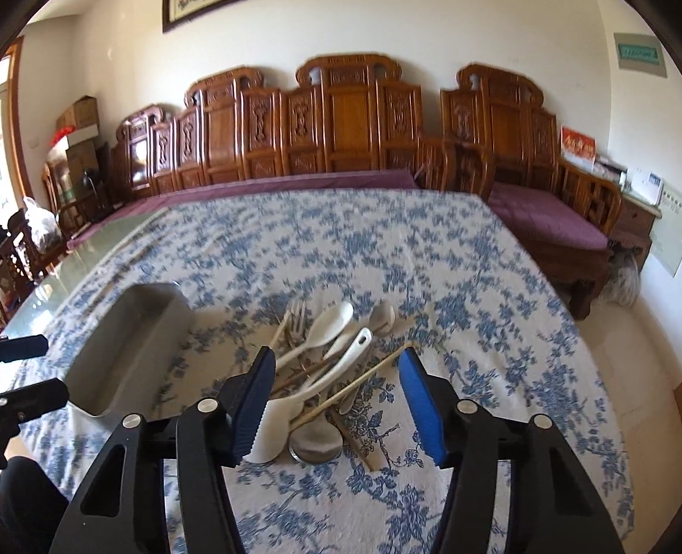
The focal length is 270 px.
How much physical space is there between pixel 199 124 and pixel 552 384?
178.1 centimetres

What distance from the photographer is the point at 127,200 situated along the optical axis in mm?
1462

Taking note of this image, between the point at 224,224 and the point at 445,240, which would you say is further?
the point at 224,224

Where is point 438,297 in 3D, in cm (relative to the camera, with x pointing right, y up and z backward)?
(12.9, -2.7, -34.5)

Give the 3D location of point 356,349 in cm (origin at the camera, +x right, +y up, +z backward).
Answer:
(1.5, -7.2, -26.3)

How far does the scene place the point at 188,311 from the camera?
317mm

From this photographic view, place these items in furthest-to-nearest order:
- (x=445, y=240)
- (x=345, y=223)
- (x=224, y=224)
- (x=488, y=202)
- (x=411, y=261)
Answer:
(x=488, y=202), (x=224, y=224), (x=345, y=223), (x=445, y=240), (x=411, y=261)

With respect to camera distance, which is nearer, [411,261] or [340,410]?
[340,410]

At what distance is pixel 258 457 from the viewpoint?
18.0 centimetres

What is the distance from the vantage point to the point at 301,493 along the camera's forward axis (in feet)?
0.535

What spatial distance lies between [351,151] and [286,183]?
1.180 ft

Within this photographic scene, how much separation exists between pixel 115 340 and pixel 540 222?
45.09 inches

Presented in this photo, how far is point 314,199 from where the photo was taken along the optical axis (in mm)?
664

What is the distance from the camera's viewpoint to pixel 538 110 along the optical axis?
37.72 inches

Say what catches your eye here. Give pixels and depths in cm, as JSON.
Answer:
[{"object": "smaller white spoon", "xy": [326, 326], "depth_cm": 30.3}, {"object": "grey metal tray", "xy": [119, 342], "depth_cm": 28.5}, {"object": "large white spoon", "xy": [277, 421], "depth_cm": 19.6}, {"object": "metal spoon", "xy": [315, 441], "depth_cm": 19.5}, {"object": "fork", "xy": [295, 320], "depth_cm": 32.7}]

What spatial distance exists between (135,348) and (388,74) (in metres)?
1.425

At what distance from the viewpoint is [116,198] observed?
146.1 centimetres

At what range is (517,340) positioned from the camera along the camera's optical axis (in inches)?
10.75
